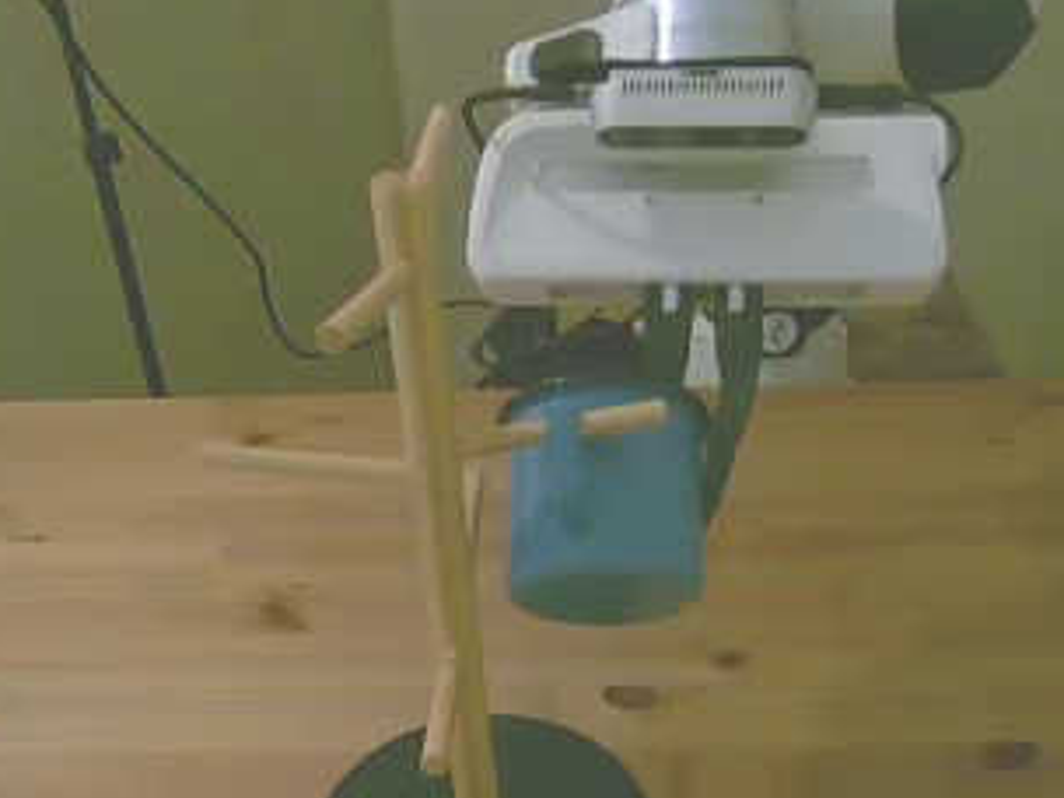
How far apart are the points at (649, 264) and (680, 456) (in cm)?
8.3
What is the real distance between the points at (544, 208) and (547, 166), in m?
0.021
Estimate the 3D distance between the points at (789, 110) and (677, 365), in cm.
11.9
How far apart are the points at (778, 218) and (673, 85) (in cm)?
7.1
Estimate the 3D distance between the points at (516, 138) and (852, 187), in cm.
14.2
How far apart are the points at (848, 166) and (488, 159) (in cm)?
15.1
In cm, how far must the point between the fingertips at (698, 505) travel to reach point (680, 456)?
2.2
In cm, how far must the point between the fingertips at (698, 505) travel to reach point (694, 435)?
2.9
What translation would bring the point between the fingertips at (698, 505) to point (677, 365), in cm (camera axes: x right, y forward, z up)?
-0.8, 0.2, 5.8
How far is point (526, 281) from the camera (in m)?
0.595
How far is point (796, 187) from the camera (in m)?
0.570
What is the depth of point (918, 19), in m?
0.626
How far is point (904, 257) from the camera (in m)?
0.559
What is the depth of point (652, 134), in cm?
58.2
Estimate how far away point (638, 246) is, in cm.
57.1
